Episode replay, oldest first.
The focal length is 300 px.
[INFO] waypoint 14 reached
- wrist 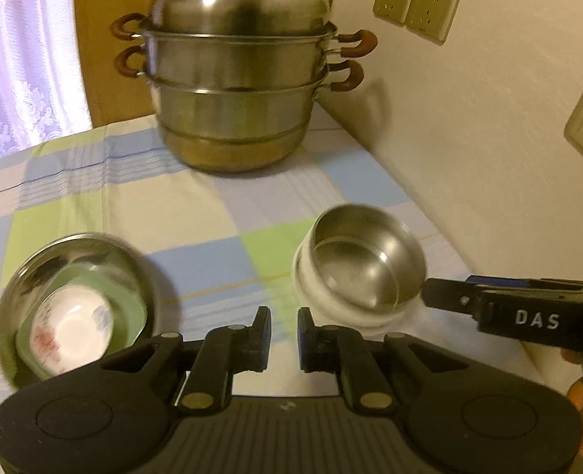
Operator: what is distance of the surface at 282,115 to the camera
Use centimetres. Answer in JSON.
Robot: {"answer_cm": 39.2}
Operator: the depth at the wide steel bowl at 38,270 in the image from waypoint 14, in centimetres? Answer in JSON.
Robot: {"answer_cm": 26.7}
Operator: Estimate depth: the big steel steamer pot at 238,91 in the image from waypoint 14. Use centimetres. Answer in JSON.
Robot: {"answer_cm": 34.1}
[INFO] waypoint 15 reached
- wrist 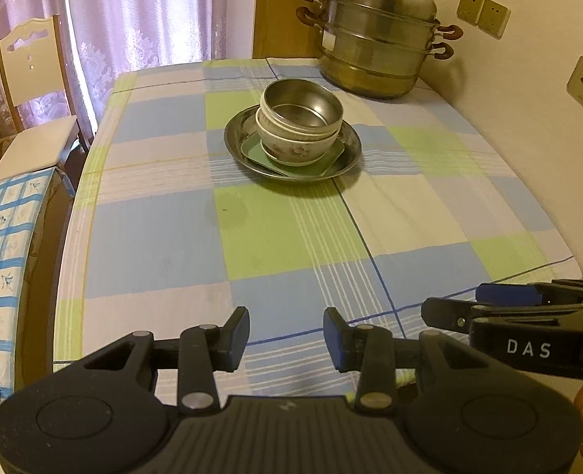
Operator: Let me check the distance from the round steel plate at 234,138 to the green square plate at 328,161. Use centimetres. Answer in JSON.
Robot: {"answer_cm": 15.0}
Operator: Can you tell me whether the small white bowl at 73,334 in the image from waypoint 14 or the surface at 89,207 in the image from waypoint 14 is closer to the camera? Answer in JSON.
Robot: {"answer": "small white bowl at 73,334 in the image from waypoint 14"}
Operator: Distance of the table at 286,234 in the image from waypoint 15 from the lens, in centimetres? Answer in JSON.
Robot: {"answer_cm": 38.2}
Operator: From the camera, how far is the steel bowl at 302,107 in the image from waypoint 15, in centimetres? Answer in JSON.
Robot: {"answer_cm": 44.6}
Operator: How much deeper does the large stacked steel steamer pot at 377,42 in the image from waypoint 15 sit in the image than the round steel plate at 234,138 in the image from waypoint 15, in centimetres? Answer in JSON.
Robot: {"answer_cm": 7.8}
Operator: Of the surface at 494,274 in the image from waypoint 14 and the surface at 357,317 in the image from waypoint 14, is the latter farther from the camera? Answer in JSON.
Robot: {"answer": false}
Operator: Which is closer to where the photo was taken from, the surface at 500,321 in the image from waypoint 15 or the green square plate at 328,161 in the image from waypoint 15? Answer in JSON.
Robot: {"answer": "surface at 500,321 in the image from waypoint 15"}
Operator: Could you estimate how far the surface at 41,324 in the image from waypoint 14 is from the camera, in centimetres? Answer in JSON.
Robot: {"answer_cm": 23.9}
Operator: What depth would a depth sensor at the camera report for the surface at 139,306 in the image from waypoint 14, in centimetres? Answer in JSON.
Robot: {"answer_cm": 28.6}
